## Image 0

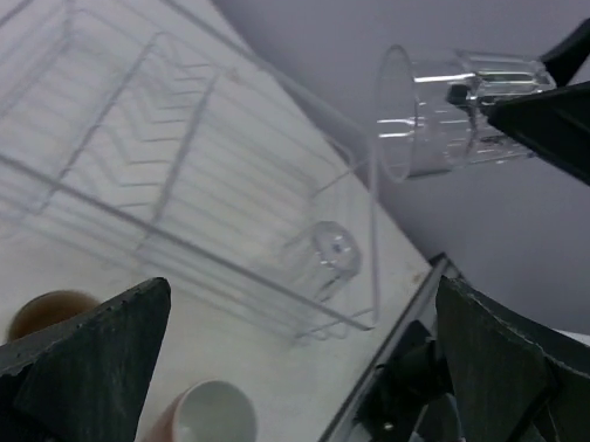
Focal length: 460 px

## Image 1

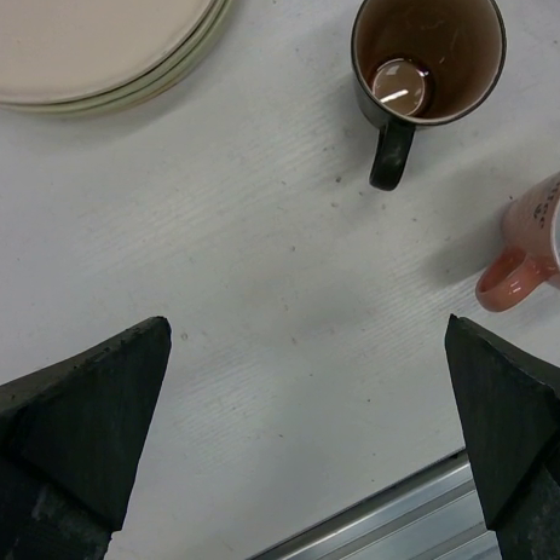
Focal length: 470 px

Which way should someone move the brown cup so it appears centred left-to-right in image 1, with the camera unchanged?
left
